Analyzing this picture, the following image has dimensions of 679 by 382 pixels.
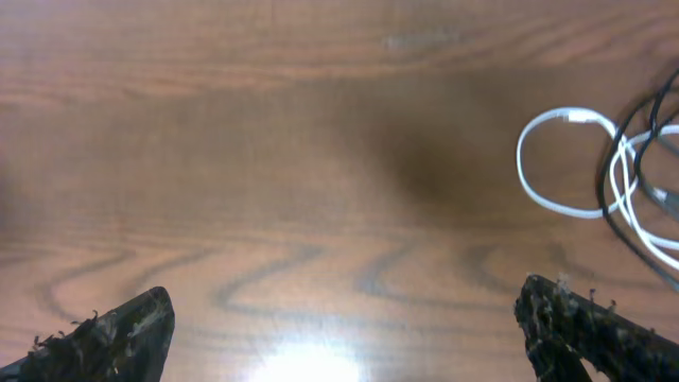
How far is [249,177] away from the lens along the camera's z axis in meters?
0.36

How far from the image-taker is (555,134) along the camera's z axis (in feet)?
1.08

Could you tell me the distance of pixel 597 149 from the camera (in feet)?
1.06

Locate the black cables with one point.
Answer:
[608, 181]

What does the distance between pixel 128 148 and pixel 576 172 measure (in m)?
0.46

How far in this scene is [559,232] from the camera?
30.7 centimetres

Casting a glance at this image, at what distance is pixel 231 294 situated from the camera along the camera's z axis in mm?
329

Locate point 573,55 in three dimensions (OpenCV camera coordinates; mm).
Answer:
(243, -137, 349)

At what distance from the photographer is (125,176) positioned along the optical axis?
1.230ft

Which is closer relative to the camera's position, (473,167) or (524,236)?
(524,236)

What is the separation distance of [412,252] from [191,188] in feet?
0.77

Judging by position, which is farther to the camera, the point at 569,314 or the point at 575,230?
the point at 575,230

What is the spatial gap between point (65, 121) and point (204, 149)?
184 millimetres

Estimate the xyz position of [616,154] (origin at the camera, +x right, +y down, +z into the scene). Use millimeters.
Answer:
(262, -33, 318)

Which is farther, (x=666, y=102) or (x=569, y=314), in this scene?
(x=666, y=102)

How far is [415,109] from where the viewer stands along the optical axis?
0.35 metres

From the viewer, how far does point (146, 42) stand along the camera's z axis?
418 millimetres

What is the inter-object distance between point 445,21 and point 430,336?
0.33m

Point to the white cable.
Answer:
[579, 212]
